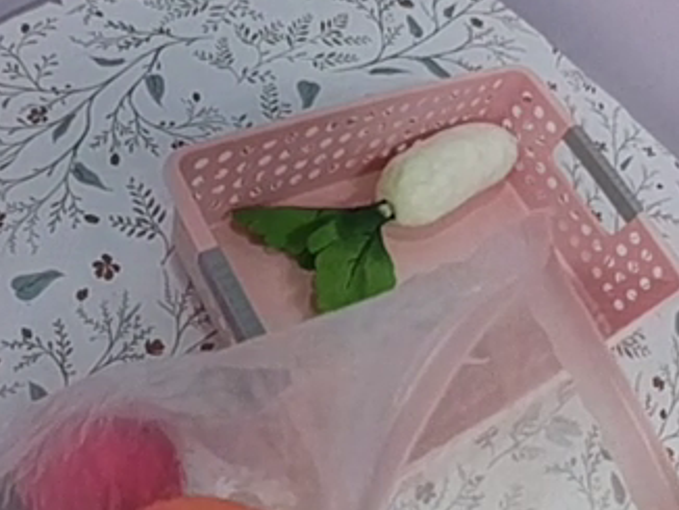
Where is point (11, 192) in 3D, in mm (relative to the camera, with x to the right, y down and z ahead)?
(-214, -41, 428)

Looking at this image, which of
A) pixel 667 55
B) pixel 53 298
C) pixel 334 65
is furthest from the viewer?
pixel 667 55

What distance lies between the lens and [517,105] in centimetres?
52.0

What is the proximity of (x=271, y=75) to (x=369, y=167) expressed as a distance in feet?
0.38

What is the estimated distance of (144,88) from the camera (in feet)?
1.65

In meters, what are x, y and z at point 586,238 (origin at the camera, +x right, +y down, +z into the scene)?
(0.183, -0.012, 0.506)

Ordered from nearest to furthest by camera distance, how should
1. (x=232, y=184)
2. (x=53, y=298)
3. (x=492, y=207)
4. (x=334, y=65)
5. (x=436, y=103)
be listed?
(x=53, y=298), (x=232, y=184), (x=436, y=103), (x=492, y=207), (x=334, y=65)

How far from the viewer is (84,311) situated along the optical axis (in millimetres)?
404

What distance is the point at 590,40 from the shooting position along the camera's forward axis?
2.322 ft

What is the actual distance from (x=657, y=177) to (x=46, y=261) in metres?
0.53

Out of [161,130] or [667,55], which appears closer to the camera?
[161,130]

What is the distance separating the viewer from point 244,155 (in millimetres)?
413

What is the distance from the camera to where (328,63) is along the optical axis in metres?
0.57

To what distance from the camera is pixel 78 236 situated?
1.400 ft

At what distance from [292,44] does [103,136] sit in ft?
0.60

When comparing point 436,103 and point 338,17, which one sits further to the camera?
point 338,17

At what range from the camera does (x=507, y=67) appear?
0.50 m

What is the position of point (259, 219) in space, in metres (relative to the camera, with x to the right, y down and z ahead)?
(-0.051, -0.022, 0.449)

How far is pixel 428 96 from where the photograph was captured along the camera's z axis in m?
0.47

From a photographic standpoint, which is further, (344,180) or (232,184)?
(344,180)

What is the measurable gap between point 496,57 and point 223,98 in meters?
0.27

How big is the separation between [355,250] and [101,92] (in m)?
0.22

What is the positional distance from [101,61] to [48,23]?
61 millimetres
